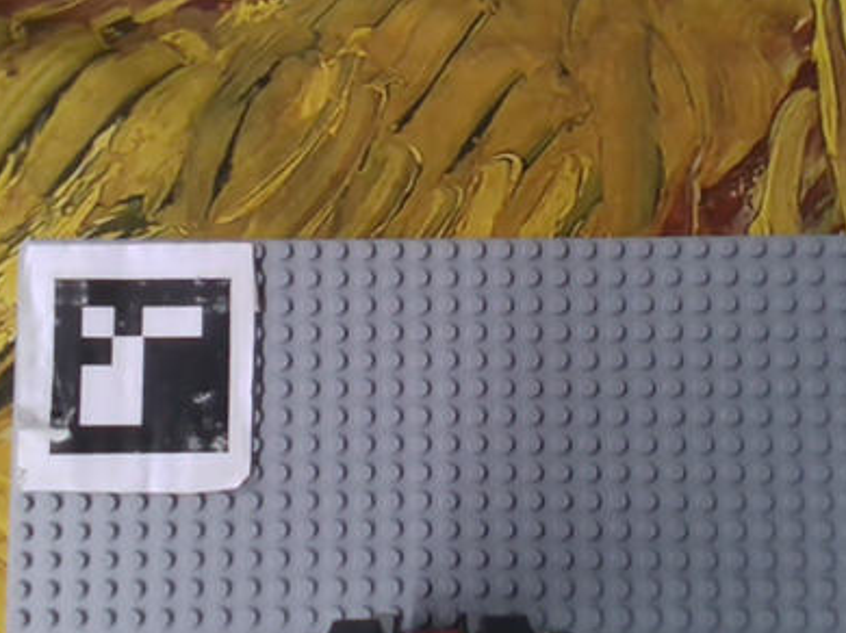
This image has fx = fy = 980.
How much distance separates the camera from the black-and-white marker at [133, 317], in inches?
11 inches.
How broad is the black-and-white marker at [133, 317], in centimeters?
7 centimeters.
